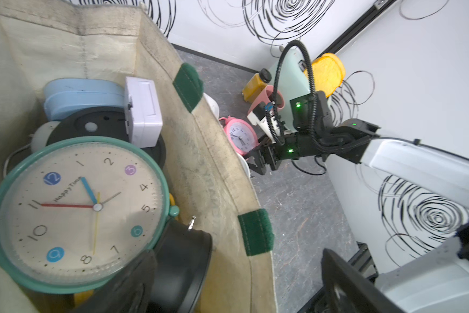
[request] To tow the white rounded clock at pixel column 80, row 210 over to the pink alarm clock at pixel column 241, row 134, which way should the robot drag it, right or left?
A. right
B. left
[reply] A.
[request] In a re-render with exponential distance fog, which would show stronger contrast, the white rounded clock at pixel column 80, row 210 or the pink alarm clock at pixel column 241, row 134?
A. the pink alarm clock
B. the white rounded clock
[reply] B.
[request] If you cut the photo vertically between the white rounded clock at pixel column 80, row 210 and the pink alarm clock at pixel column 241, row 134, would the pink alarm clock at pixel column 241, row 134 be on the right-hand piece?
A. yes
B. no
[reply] A.
